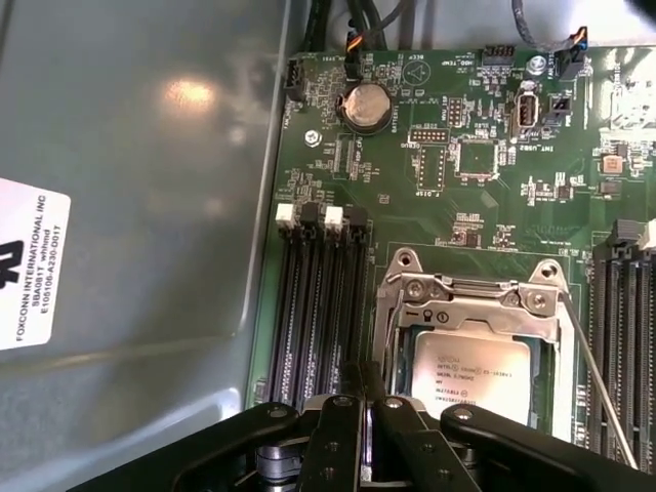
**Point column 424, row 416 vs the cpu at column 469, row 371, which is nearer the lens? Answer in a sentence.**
Weighing point column 424, row 416 against the cpu at column 469, row 371 for camera distance, the nearer is point column 424, row 416.

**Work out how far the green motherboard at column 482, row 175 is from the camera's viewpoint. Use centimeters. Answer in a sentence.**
Measured from the camera, the green motherboard at column 482, row 175 is 16.8cm away.

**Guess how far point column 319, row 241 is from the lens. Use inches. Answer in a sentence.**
Point column 319, row 241 lies at roughly 6.8in from the camera.

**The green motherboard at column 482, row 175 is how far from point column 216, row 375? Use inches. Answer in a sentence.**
Point column 216, row 375 and the green motherboard at column 482, row 175 sit about 5.3in from each other.

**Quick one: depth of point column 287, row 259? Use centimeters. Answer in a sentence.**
The distance between the lens and point column 287, row 259 is 17.6cm.

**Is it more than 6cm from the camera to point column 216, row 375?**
yes

